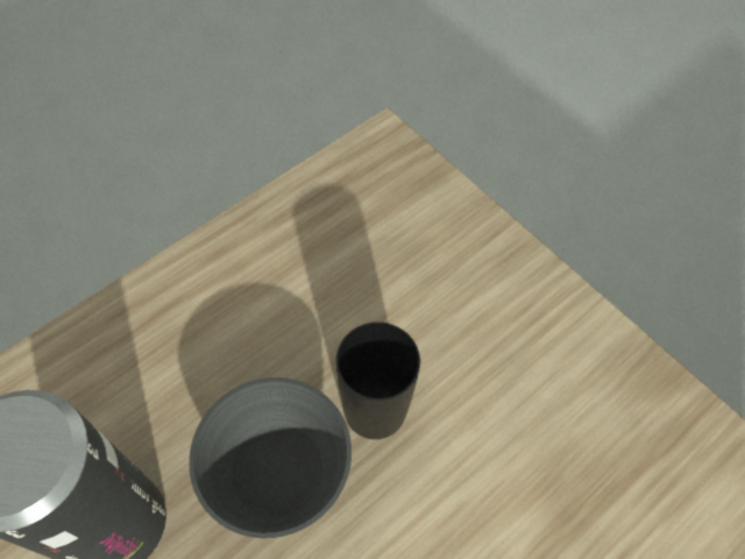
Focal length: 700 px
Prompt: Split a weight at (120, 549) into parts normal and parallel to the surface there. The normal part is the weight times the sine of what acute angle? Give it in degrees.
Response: ~0 degrees

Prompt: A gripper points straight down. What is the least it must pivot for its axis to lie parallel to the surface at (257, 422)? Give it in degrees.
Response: ~30 degrees

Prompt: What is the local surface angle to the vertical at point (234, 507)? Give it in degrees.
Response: ~28 degrees

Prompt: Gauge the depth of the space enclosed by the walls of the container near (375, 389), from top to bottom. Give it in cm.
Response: ~6.4 centimetres

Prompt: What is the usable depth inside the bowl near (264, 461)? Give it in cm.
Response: ~3.7 centimetres

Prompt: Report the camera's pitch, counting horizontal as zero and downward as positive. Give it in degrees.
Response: ~60 degrees

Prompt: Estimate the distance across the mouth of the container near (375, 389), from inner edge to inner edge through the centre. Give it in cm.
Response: ~4.0 centimetres

